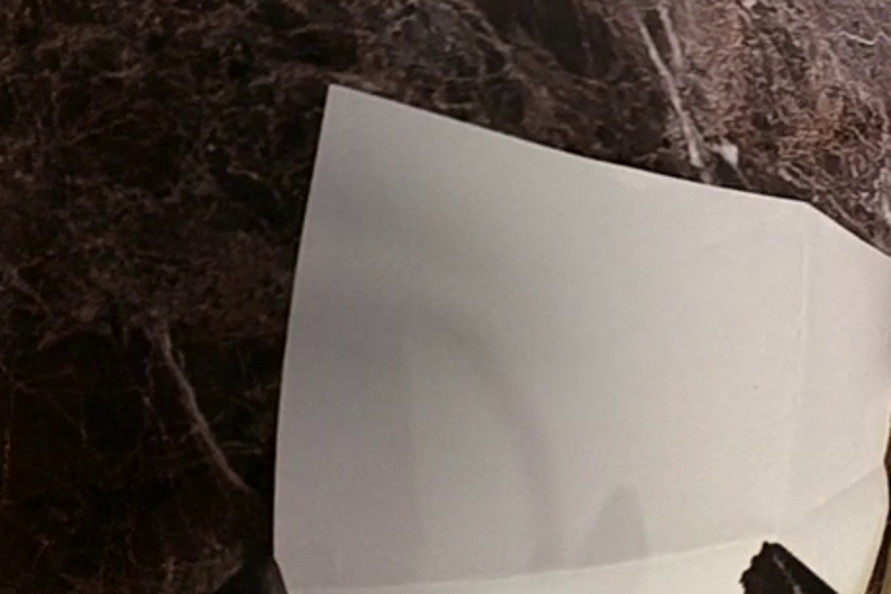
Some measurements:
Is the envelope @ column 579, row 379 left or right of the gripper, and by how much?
Probably 1.5 cm to the right.
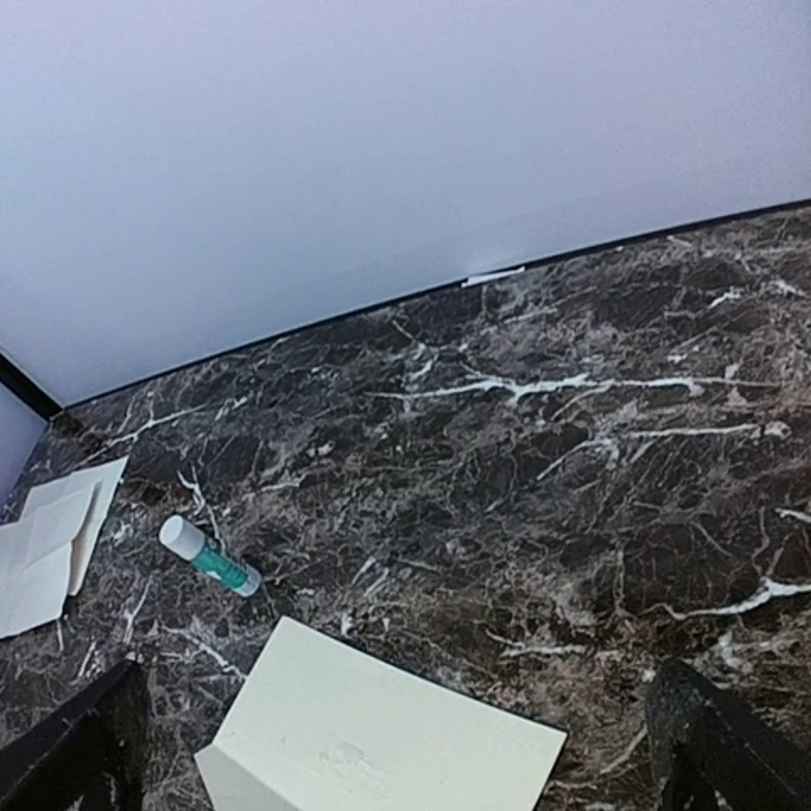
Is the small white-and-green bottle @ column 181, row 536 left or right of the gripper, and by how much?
Probably 14.8 cm to the left.
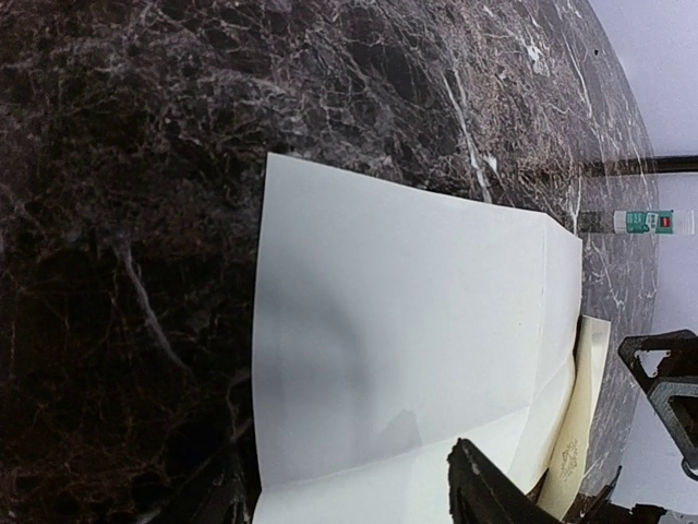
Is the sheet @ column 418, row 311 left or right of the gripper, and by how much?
Probably 2.6 cm to the right.
